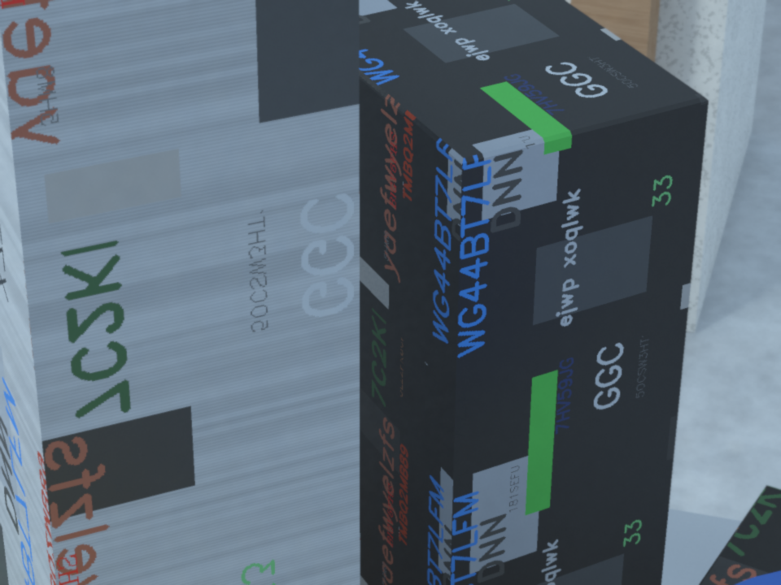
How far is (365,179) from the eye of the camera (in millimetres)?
487

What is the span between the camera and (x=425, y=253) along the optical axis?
468 millimetres

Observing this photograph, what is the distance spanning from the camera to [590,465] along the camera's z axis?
0.506 m

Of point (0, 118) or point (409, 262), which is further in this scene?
point (409, 262)

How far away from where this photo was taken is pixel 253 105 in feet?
1.156

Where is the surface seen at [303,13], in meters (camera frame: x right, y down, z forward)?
(-0.014, -0.046, 0.348)

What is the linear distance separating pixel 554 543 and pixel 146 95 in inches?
8.24

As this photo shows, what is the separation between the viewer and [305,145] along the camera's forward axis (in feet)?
1.183

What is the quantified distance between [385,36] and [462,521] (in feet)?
0.375

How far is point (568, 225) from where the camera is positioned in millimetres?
464

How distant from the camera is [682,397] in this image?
2.332 m

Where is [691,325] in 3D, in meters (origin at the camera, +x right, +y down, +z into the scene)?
(0.347, 0.038, 2.432)

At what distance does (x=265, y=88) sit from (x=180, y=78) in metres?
0.015

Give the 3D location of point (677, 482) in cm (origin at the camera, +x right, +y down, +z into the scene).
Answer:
(29.9, 19.8, 220.2)

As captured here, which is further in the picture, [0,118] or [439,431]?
[439,431]

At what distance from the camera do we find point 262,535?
0.401 m

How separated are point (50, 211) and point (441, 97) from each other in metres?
0.139

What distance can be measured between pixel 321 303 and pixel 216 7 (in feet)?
0.208

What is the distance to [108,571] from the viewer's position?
0.390 meters

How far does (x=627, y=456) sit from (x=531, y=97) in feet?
0.321
